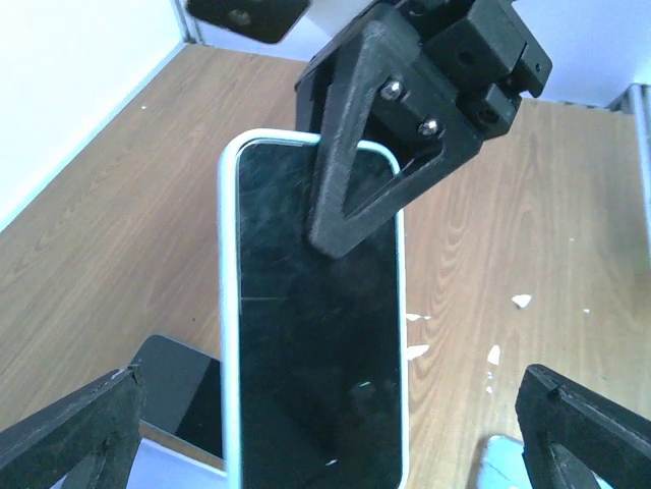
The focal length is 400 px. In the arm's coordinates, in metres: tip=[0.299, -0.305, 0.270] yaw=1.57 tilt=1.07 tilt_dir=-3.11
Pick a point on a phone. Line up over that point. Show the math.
Phone: at (315, 410)
Going straight down, the gripper lands at: (338, 445)
Error right in the image ≈ -0.008 m
Error up in the image ≈ 0.011 m
Image right, in the arm's axes = (cos(yaw), sin(yaw)) = (cos(1.57), sin(1.57)) = (0.001, 1.000)
Image up, in the arm's axes = (-sin(yaw), cos(yaw)) = (-1.000, 0.001)
Move = error right × image right + error up × image up = -0.008 × (0.001, 1.000) + 0.011 × (-1.000, 0.001) = (-0.011, -0.008) m
Goal = tip + move = (0.299, -0.305) + (-0.011, -0.008) = (0.288, -0.313) m
Length of the move = √((-0.011)² + (-0.008)²) = 0.014 m
Already lined up (within 0.02 m)? 0.014 < 0.02, so yes
